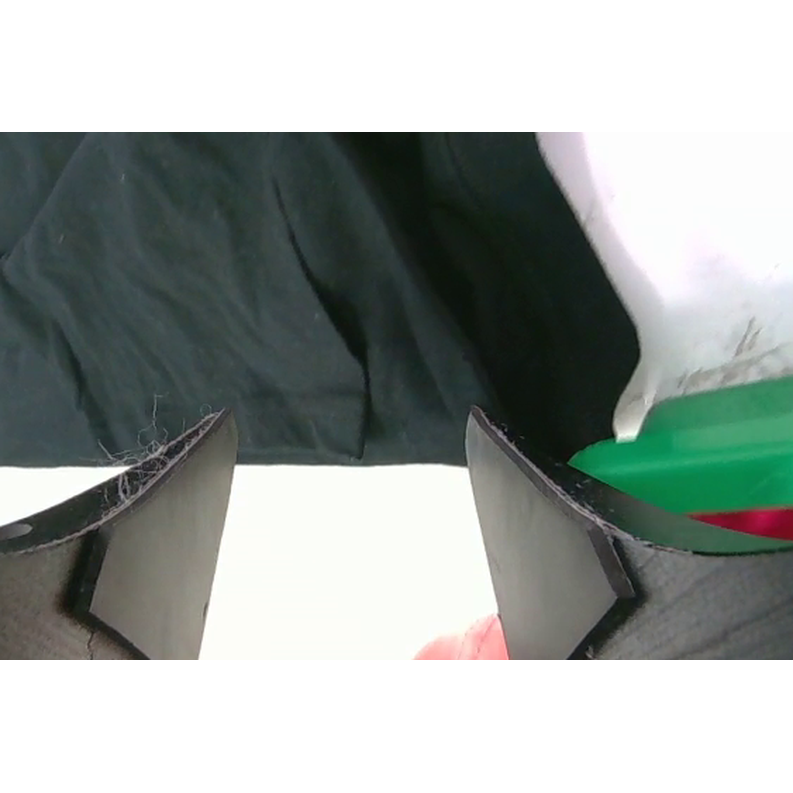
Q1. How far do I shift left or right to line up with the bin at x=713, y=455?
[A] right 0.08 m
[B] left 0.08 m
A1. A

